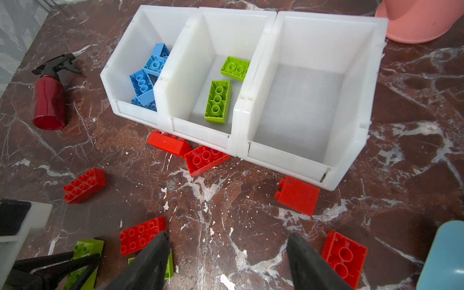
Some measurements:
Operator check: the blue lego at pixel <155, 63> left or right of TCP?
left
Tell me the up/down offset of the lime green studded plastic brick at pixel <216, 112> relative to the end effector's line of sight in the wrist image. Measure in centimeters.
1.7 cm up
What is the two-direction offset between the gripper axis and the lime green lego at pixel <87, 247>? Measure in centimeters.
20.5 cm to the left; 15.0 cm down
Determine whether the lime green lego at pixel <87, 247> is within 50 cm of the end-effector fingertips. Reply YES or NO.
YES
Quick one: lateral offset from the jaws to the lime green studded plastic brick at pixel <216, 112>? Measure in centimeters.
1.1 cm to the left
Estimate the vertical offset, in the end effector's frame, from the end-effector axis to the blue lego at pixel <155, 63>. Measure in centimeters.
7.9 cm up
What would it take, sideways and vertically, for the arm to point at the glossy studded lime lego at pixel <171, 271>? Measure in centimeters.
7.2 cm to the left; 15.5 cm down
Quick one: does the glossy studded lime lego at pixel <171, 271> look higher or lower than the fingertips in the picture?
lower
